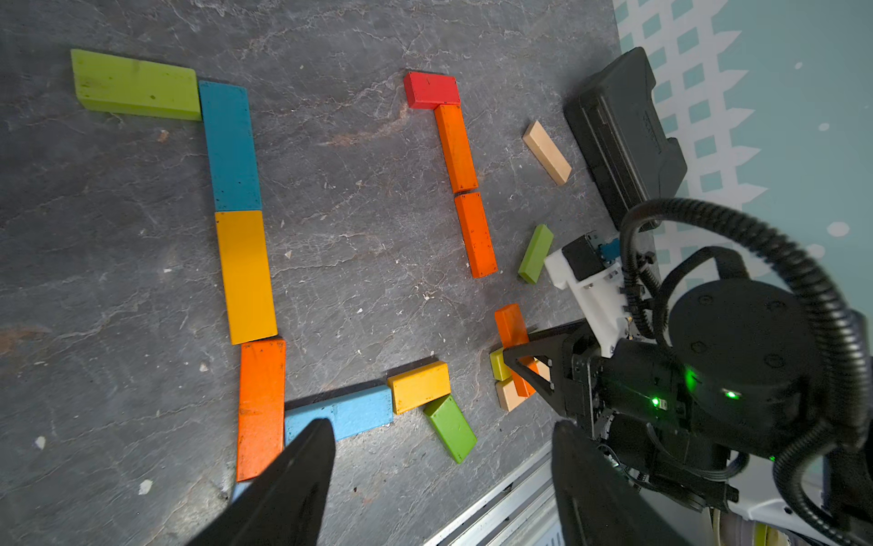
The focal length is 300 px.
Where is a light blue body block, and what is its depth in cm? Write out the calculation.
Position in the image: (222, 99)
Edge pixels: (221, 83), (238, 211)
Apparent size = sqrt((238 - 221)^2 + (211 - 83)^2) = 129 px
Physical size: about 9.0 cm
Depth = focal length * physical size / apparent size = 300 * 9.0 / 129 = 20.9 cm
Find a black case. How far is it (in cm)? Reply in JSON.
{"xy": [634, 160], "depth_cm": 45.7}
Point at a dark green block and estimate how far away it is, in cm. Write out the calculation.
Position in the image: (444, 414)
Edge pixels: (435, 400), (468, 452)
Apparent size = sqrt((468 - 435)^2 + (452 - 400)^2) = 62 px
Physical size: about 6.4 cm
Depth = focal length * physical size / apparent size = 300 * 6.4 / 62 = 31.0 cm
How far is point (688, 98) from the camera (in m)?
0.57
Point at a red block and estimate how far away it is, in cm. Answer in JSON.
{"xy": [432, 89], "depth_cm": 32.8}
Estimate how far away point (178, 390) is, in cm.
20.8
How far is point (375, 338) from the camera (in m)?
0.28
